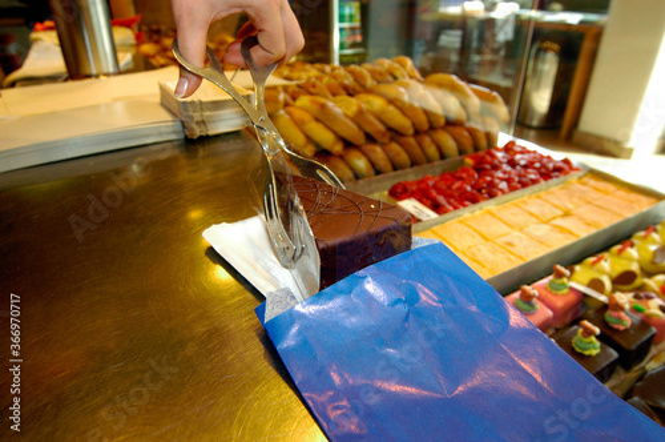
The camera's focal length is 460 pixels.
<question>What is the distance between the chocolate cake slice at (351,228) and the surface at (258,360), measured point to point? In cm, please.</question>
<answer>~10.9 cm</answer>
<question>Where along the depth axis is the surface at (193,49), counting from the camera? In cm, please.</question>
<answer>~33.6 cm</answer>
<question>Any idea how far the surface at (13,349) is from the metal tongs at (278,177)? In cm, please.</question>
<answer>~21.8 cm</answer>
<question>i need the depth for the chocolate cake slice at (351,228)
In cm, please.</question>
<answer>~32.5 cm</answer>
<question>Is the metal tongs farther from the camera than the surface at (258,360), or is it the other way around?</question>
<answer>the metal tongs</answer>
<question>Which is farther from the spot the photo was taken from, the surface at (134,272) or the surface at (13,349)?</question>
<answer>the surface at (134,272)</answer>
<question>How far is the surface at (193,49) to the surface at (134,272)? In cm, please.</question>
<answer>~18.2 cm</answer>
